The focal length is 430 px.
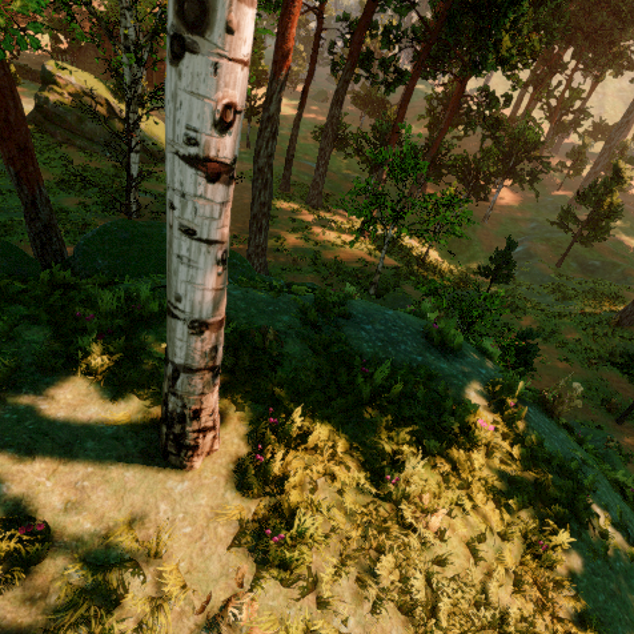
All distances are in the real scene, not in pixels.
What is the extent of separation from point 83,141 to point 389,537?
3473 cm

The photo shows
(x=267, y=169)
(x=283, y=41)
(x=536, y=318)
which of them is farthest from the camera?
(x=536, y=318)

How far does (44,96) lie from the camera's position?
3146cm

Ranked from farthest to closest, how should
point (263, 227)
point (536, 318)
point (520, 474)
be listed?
point (536, 318) → point (263, 227) → point (520, 474)

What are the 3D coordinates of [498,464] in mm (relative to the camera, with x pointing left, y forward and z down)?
(-2220, 4899, 1802)

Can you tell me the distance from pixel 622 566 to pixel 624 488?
2.30 meters

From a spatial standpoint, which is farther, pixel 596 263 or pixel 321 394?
pixel 596 263

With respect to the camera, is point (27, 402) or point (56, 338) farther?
point (56, 338)

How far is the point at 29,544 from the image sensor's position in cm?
318

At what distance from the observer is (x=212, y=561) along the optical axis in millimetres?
3345

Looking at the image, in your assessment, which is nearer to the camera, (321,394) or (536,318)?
(321,394)

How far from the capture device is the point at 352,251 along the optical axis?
26967 mm

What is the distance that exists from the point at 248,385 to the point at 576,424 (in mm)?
17069

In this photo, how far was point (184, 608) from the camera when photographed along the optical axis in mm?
3057

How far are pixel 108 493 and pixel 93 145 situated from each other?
109 feet

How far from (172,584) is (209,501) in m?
0.70

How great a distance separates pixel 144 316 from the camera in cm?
541

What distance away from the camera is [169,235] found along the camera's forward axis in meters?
2.79

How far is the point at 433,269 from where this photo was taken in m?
30.2

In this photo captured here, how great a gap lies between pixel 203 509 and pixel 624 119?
53.1 metres

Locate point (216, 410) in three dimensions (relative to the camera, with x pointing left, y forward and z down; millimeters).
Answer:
(883, 3817, 854)

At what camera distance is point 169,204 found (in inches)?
106

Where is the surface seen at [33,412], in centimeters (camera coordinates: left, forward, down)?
(255, 402, 89)
